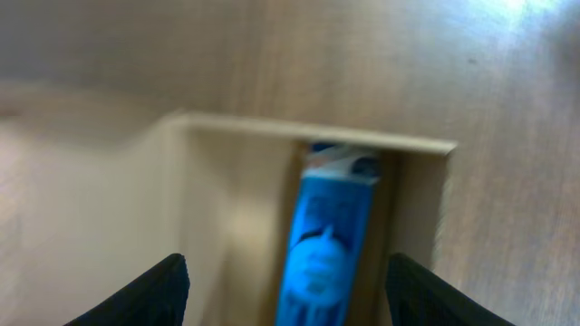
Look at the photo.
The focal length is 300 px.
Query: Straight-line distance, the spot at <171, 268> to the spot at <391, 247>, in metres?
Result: Approximately 0.200 metres.
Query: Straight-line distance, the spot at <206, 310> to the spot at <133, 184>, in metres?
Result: Approximately 0.133 metres.
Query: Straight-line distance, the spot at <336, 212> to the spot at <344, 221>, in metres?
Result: Approximately 0.009 metres.
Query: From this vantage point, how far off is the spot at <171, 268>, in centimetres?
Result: Approximately 8.3 centimetres.
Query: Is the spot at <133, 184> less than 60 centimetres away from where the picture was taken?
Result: Yes.
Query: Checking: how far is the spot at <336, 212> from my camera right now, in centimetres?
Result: Approximately 22.1 centimetres.
